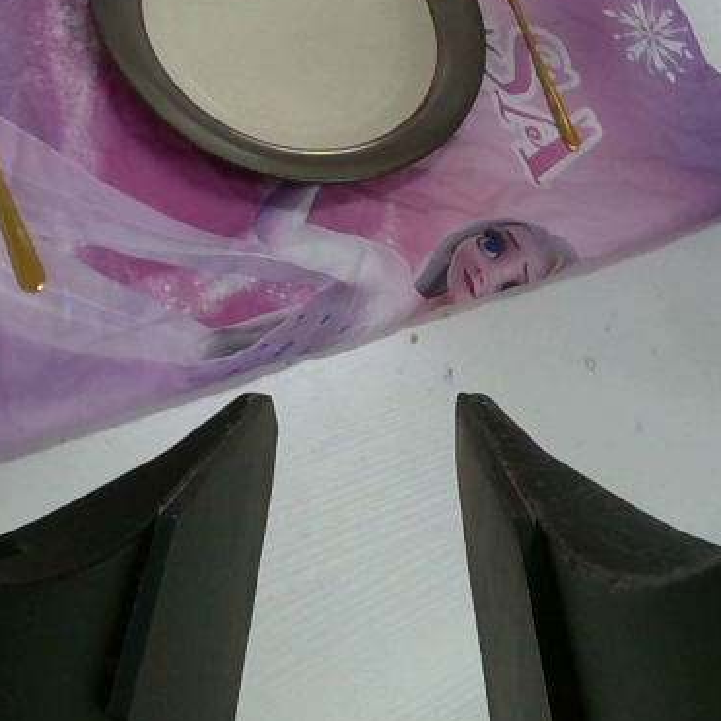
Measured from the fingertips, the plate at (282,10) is 35.5 centimetres away.
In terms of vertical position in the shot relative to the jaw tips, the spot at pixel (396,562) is further down.
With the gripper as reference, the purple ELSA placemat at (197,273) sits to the left.
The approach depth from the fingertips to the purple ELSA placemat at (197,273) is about 17.1 centimetres.
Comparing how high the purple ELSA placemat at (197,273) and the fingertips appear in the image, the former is higher.
